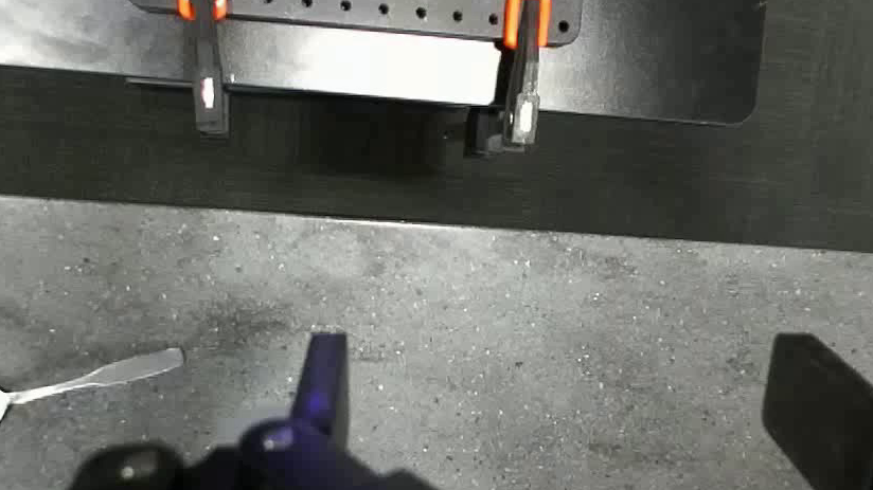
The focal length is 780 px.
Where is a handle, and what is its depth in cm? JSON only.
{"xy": [137, 367], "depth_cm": 51.8}
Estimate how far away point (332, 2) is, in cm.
46.2
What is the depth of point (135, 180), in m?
1.274
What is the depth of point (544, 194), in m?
1.405
